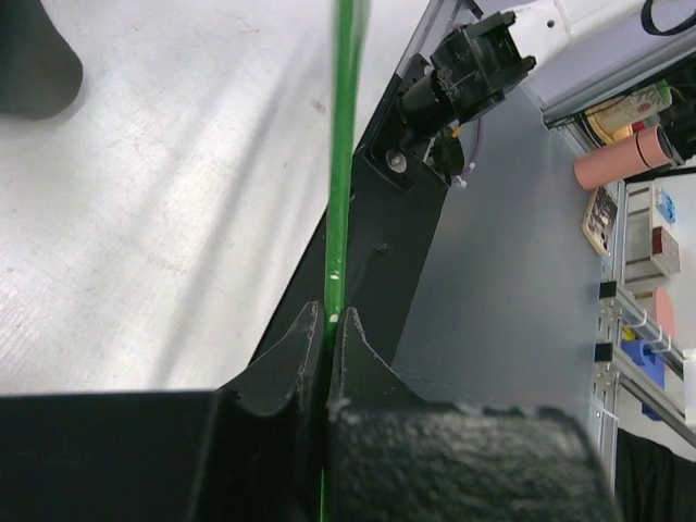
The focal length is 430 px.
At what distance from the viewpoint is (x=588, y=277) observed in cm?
71.3

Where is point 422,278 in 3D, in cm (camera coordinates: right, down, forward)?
(8.7, 1.5, 48.3)

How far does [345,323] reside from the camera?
12.0cm

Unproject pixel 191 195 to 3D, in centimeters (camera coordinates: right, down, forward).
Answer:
(-12.7, -5.8, 35.2)

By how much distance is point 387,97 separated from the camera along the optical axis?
20.29 inches

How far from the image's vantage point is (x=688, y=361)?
79.7 centimetres

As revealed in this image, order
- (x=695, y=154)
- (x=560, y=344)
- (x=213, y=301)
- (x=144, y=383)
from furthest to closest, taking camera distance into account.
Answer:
(x=695, y=154), (x=560, y=344), (x=213, y=301), (x=144, y=383)

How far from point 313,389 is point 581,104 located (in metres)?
0.803

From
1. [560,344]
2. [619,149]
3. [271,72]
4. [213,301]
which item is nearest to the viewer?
[213,301]

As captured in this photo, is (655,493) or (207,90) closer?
(207,90)

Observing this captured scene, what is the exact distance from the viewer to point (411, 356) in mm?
450

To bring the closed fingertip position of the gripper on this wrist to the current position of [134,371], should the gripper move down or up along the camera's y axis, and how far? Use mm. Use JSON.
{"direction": "down", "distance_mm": 57}

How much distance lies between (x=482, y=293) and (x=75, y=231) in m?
0.440

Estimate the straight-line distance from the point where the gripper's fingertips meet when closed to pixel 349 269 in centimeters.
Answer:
27.9

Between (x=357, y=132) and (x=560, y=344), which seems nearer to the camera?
(x=357, y=132)

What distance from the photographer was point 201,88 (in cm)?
37.8

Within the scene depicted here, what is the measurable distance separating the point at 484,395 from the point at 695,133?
1.178m

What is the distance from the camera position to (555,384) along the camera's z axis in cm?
58.9

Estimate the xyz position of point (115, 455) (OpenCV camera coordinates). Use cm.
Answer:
(-1.7, 1.4, 3.1)

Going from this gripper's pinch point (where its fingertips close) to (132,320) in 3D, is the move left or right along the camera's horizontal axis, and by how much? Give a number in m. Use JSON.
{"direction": "left", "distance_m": 0.149}

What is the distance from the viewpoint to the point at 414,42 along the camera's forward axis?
574 mm

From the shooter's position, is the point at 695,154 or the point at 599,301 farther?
the point at 695,154

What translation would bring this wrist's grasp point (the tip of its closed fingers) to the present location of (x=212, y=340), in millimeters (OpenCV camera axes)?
(-100, 42, 187)

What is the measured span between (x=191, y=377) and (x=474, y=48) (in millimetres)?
382

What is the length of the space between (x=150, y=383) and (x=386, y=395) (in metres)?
0.279

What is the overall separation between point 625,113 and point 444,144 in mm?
526

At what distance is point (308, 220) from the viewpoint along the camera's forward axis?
41.3cm
